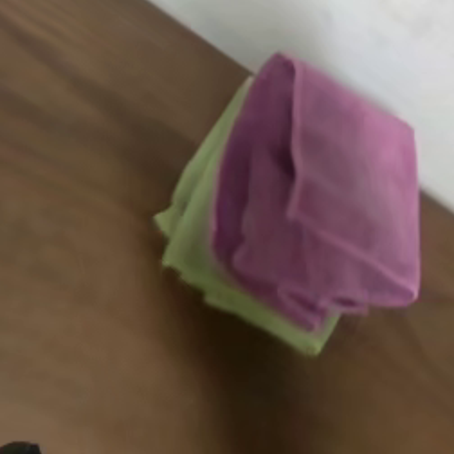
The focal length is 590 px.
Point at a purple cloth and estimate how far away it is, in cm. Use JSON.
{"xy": [316, 200], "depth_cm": 32.4}
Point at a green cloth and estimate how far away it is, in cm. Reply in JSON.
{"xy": [184, 220], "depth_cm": 35.2}
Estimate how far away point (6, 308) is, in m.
0.322
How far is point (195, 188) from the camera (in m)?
0.371
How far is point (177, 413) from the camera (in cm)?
34.9
